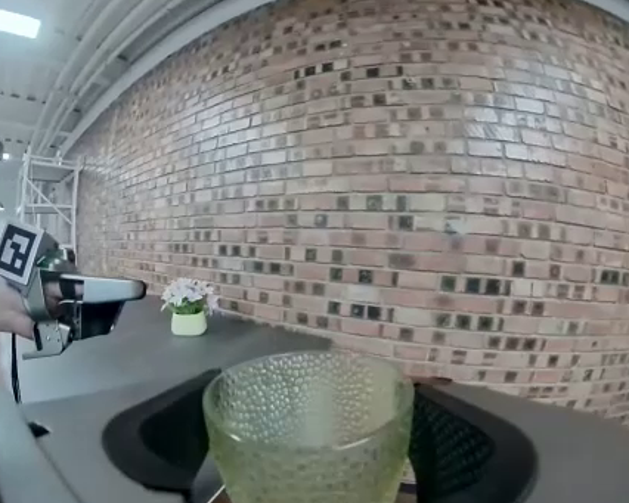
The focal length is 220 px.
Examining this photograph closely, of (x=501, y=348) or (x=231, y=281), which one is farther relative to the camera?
(x=231, y=281)

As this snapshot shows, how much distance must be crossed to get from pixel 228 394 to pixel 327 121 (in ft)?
2.806

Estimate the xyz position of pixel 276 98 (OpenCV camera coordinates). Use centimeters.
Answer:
(-15.0, -63.0, 81.2)

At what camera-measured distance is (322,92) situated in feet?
2.449

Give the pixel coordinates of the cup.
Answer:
(306, 477)

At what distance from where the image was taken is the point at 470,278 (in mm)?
607

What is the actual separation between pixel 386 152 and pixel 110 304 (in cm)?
78.3

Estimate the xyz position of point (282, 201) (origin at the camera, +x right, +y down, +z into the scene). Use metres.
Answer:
(-0.117, -0.187, 0.816)

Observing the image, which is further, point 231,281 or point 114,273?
point 114,273

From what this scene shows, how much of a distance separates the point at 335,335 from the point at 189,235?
32.37 inches

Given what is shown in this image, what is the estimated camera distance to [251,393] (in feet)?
0.282

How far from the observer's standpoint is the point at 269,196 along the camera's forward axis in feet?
2.740

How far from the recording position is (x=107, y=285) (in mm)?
205

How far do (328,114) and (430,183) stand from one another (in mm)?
431

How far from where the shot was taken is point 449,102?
0.601 m

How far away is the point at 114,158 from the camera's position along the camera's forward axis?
1330 millimetres

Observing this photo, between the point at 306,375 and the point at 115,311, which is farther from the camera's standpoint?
the point at 115,311

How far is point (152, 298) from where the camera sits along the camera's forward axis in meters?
1.086
